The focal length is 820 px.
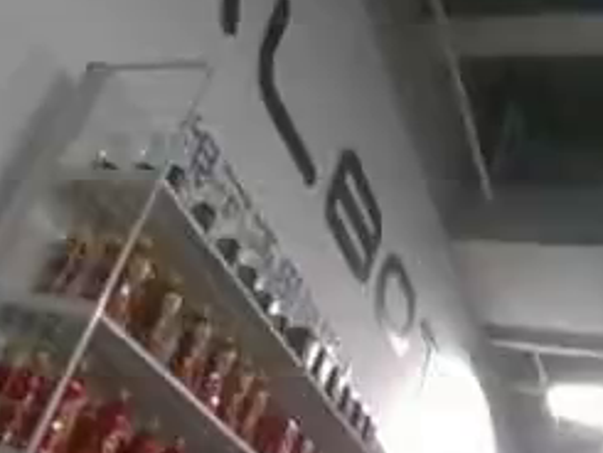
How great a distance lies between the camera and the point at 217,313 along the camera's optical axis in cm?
216.3

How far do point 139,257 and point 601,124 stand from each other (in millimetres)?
3840

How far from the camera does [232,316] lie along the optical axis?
85.97 inches

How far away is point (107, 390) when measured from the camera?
6.120ft

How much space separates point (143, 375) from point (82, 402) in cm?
15.0

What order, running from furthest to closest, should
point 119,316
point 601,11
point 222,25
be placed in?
1. point 601,11
2. point 222,25
3. point 119,316

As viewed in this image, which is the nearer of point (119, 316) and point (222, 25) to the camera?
point (119, 316)

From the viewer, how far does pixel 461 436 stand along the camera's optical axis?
5.473 metres

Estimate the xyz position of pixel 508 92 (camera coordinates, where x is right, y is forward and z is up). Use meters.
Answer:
(1.239, 4.949, 0.793)

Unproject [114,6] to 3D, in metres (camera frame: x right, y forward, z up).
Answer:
(-0.474, 2.123, 0.553)

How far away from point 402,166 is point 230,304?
7.360ft

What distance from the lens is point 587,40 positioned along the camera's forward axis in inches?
154.98

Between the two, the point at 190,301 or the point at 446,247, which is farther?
the point at 446,247

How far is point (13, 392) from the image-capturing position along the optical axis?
5.335 ft

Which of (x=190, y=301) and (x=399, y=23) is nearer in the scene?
(x=190, y=301)

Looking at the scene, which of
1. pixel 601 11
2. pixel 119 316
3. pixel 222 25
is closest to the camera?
pixel 119 316

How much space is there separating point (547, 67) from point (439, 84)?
2.032ft

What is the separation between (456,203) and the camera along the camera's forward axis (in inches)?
200.94

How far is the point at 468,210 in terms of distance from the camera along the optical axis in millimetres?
5066

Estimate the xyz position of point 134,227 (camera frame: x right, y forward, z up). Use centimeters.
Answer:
(-34.5, 169.5, -0.5)

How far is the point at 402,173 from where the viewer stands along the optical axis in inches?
165.74

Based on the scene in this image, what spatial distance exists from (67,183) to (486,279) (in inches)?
150.89

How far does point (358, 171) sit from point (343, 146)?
198 millimetres
